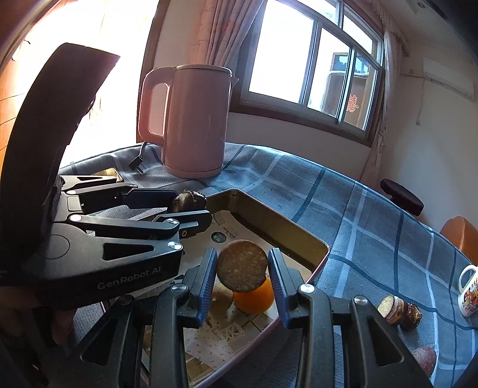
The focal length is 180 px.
If they were matching objects, which would take up fewer pixels in this wrist-camera shot, the pink kettle or the round tan-brown fruit located at 241,267? Return JSON. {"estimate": "the pink kettle"}
If the gripper ignored the item closer to the image's bottom edge, which of the pink kettle or the round tan-brown fruit located at 241,267 would it pick? Return JSON. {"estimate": "the pink kettle"}
Suppose you set the pink kettle and the round tan-brown fruit located at 241,267 one over the other. Which one could fully conceal the other beneath it, the pink kettle or the round tan-brown fruit located at 241,267? Return JSON. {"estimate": "the pink kettle"}
If both were moved onto an empty tray, which would take up less of its surface, the pink kettle or the round tan-brown fruit located at 241,267? Return JSON. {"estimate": "the round tan-brown fruit"}
